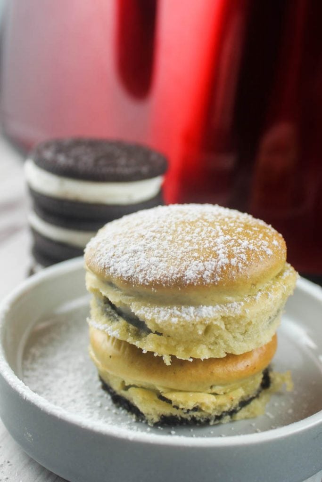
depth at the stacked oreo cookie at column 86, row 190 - 27 cm
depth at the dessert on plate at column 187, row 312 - 18 cm
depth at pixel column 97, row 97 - 34 cm
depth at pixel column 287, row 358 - 22 cm
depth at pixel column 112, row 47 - 32 cm
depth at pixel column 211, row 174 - 28 cm
